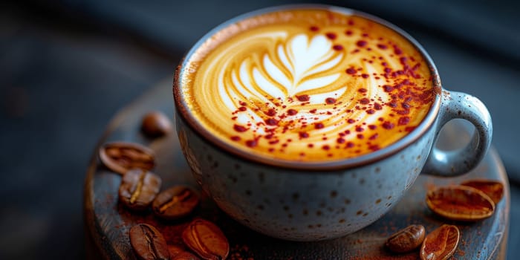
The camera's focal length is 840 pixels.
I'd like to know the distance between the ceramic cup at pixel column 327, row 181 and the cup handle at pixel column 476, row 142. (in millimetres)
~64 mm.
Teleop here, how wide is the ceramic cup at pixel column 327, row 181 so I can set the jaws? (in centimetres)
~8 cm.
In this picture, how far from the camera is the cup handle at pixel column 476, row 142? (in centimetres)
~27 cm.
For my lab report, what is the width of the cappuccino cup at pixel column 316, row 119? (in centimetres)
~7 cm.
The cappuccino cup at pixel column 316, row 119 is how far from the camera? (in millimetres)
~254 mm.
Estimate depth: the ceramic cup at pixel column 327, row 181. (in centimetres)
~23 cm.
